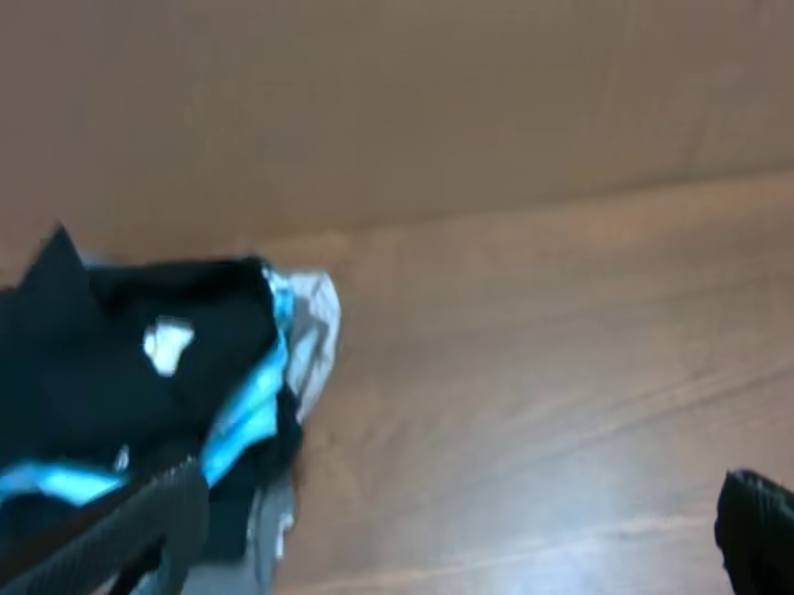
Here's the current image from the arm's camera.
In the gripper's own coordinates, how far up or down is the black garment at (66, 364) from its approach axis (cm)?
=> 10.0 down
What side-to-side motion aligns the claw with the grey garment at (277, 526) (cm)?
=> 14.5 to the left
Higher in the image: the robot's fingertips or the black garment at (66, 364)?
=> The black garment at (66, 364).
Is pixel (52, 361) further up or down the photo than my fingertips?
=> Up.
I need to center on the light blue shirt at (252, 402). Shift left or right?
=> left
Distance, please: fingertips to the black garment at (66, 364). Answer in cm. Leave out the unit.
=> 31.8
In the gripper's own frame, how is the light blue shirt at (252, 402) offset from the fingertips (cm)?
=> 14.8 to the left; 15.7 down; 23.2 forward
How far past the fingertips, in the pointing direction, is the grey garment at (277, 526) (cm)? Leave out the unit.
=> 22.1
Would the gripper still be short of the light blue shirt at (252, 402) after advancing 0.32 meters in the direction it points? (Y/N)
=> N.
